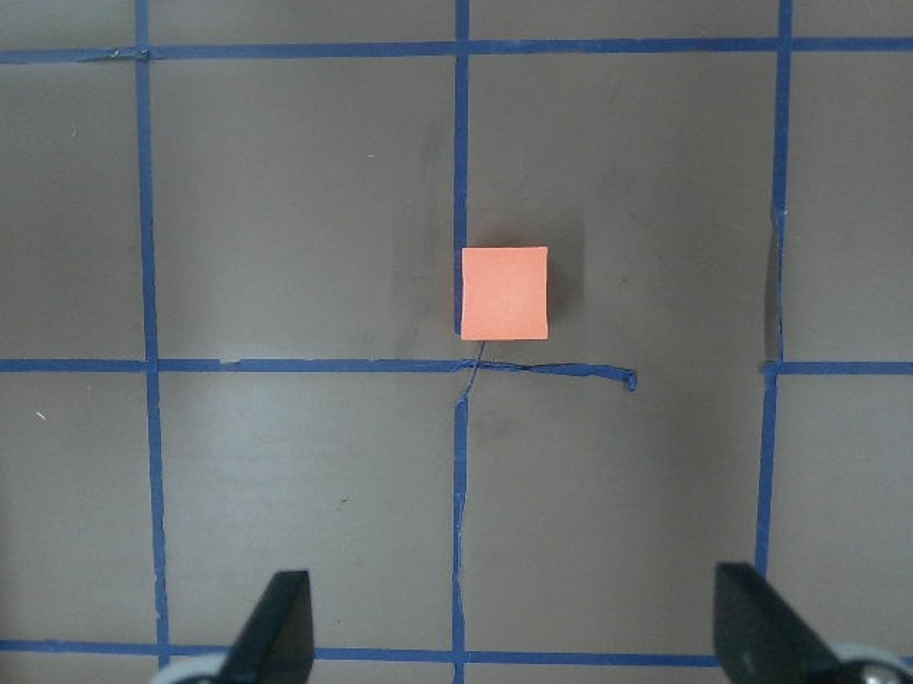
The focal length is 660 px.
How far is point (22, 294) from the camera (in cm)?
52.3
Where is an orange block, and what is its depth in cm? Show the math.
Position in the image: (505, 278)
Endpoints: (504, 248), (504, 339)
Size in the image = 339 − 248 = 91 px
Actual size ≈ 6.2 cm
Depth = focal length × actual size / size in the image = 660 × 6.2 / 91 = 45.0 cm
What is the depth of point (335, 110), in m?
0.50
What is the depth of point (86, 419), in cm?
53.4
